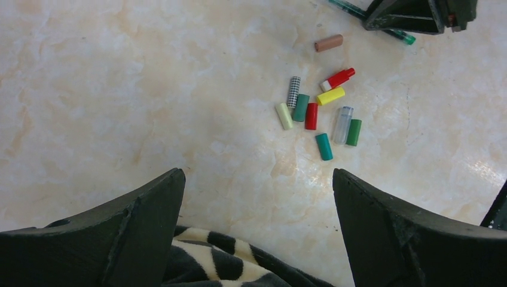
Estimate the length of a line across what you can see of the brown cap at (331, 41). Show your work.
Physical size ≈ 3.3 cm
Endpoints: (315, 47), (342, 38)
Apparent size = √((342 − 315)² + (47 − 38)²) = 28 px
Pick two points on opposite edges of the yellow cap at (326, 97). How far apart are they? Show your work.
Physical size ≈ 3.4 cm
Endpoints: (317, 101), (344, 90)
Apparent size = √((344 − 317)² + (101 − 90)²) = 29 px
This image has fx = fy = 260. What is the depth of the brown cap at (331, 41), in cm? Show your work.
Depth = focal length × physical size / apparent size = 260 × 3.3 / 28 = 30.6 cm
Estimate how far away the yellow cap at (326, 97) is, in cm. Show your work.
Depth = focal length × physical size / apparent size = 260 × 3.4 / 29 = 30.5 cm
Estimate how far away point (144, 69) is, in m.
0.293
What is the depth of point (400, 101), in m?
0.305
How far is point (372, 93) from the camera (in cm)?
30.4
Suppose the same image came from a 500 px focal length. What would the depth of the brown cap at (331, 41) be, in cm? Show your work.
Depth = focal length × physical size / apparent size = 500 × 3.3 / 28 = 58.9 cm
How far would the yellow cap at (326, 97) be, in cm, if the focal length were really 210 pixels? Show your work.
Depth = focal length × physical size / apparent size = 210 × 3.4 / 29 = 24.6 cm
